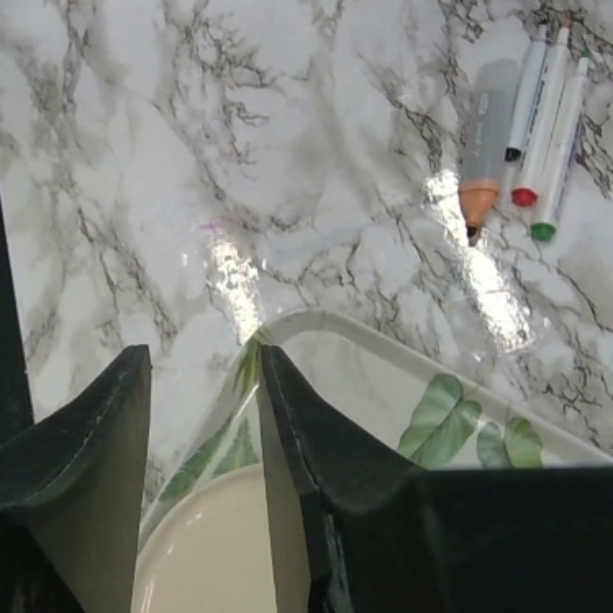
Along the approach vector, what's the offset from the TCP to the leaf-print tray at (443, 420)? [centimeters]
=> 7.7
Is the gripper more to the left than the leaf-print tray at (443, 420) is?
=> yes
